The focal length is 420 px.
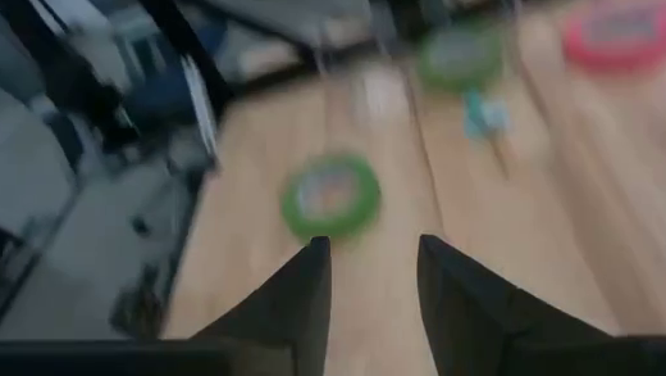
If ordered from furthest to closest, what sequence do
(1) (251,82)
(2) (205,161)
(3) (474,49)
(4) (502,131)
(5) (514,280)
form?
(1) (251,82), (2) (205,161), (3) (474,49), (4) (502,131), (5) (514,280)

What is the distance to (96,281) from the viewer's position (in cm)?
192.0

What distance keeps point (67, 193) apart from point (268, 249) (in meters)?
2.641

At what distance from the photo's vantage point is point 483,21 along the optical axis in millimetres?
657

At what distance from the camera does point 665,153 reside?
0.393m

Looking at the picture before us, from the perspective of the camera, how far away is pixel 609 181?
1.298 feet

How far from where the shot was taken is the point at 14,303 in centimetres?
205.7

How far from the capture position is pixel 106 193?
2.414 meters

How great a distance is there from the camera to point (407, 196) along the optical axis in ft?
1.563

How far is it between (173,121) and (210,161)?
0.199 metres

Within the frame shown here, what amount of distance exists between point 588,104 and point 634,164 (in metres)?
0.103

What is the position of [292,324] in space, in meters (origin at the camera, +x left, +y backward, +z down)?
(0.006, -0.062, 0.020)

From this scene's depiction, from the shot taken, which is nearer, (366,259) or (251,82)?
(366,259)

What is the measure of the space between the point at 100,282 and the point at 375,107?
181.0cm

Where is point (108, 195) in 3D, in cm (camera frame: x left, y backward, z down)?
(129.3, -238.6, 4.3)

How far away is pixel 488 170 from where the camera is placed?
45.9 centimetres

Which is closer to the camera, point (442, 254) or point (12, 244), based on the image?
point (442, 254)

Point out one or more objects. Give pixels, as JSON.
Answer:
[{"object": "pink-red ring", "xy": [624, 27]}]
